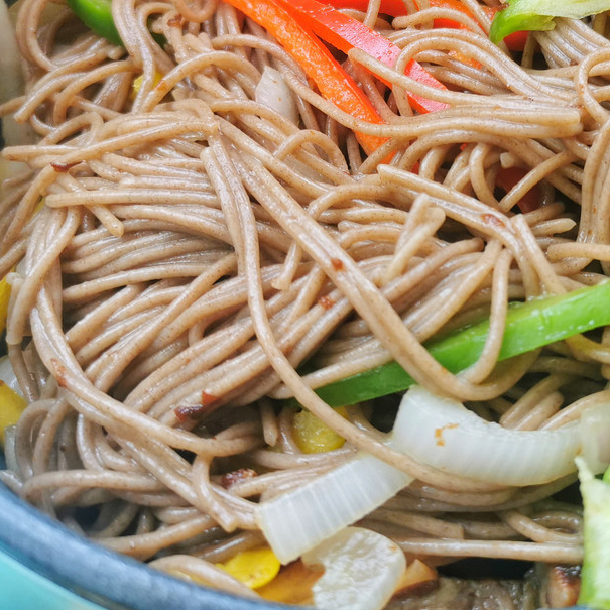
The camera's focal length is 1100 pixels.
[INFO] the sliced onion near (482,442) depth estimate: 18cm
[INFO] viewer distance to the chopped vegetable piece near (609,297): 18cm
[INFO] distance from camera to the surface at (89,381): 20cm
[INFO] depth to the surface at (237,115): 23cm
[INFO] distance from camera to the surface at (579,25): 22cm
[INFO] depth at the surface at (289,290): 20cm
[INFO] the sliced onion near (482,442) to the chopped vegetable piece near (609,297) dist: 3cm
